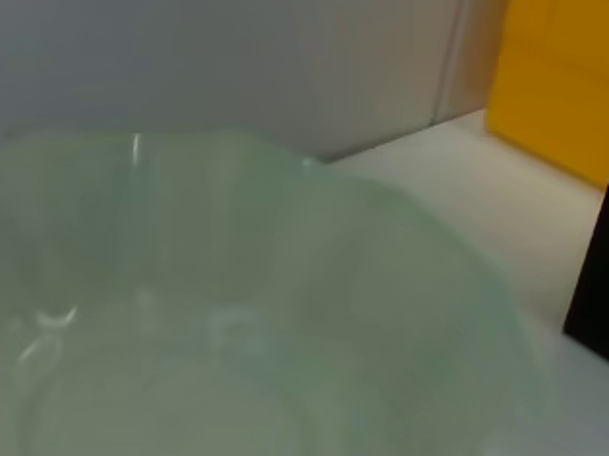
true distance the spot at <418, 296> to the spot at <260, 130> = 14.3 cm
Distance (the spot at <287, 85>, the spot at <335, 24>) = 3.6 cm
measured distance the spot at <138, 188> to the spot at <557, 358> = 17.2 cm
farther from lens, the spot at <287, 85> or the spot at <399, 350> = the spot at <287, 85>
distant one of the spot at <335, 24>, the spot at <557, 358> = the spot at <335, 24>
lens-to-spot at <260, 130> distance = 52.0 cm
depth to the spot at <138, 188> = 43.0 cm
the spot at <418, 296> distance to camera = 40.8 cm
